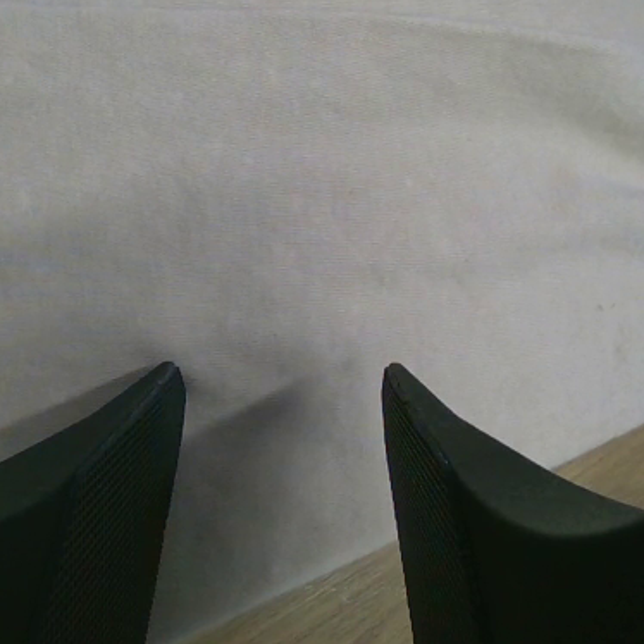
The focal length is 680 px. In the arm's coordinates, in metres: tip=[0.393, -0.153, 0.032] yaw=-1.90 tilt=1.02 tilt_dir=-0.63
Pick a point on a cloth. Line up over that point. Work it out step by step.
Cloth: at (281, 135)
Going straight down, the gripper lands at: (253, 376)
Error right in the image ≈ 0.007 m
Error up in the image ≈ 0.060 m
Image right, in the arm's axes = (cos(yaw), sin(yaw)) = (cos(-1.90), sin(-1.90)) = (-0.323, -0.946)
Image up, in the arm's axes = (-sin(yaw), cos(yaw)) = (0.946, -0.323)
Move = error right × image right + error up × image up = 0.007 × (-0.323, -0.946) + 0.060 × (0.946, -0.323) = (0.054, -0.026) m
Goal = tip + move = (0.393, -0.153) + (0.054, -0.026) = (0.447, -0.179) m
Length of the move = √(0.054² + (-0.026)²) = 0.060 m
Lined up before the move (within 0.02 m)? 0.060 ≥ 0.02, so no
